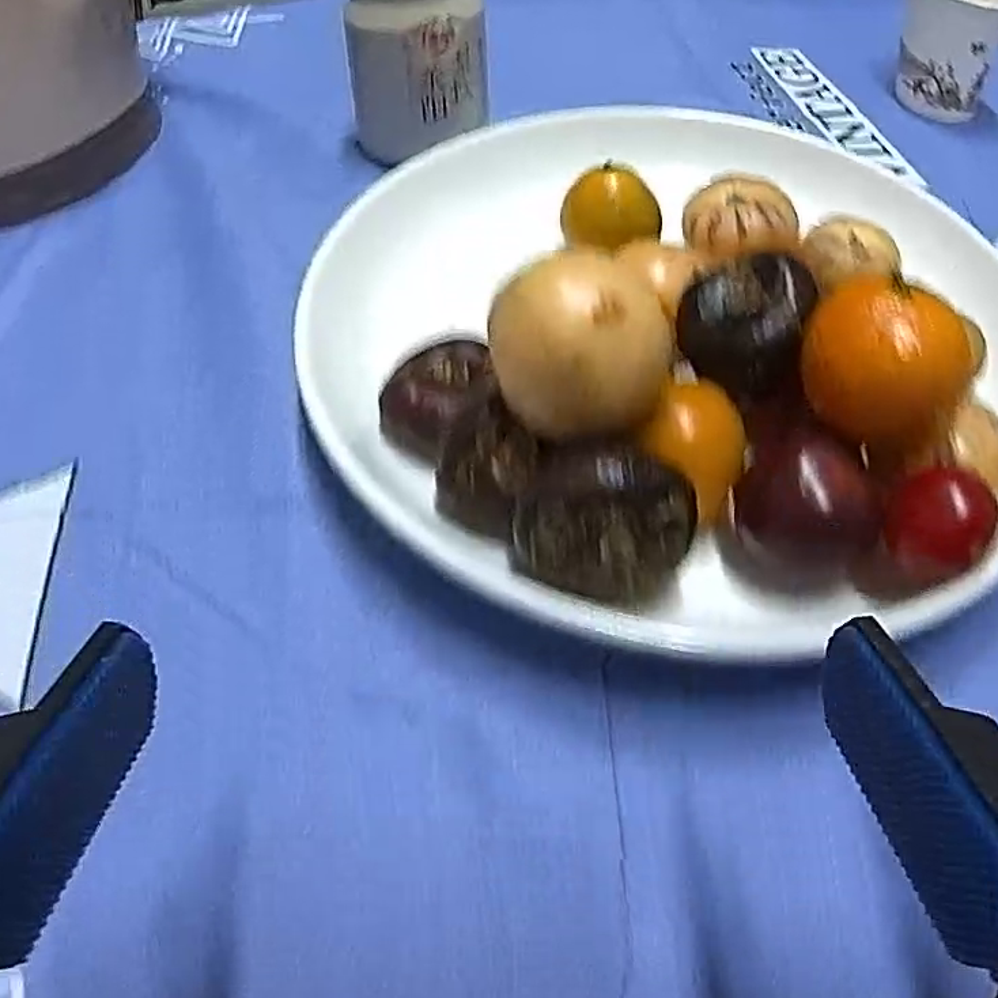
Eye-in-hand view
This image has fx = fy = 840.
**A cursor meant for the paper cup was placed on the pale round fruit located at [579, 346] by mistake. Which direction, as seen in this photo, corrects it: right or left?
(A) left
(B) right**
(B) right

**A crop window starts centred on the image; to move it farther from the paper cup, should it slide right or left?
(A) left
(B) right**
(A) left

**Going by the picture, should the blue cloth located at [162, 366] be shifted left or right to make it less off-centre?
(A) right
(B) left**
(A) right

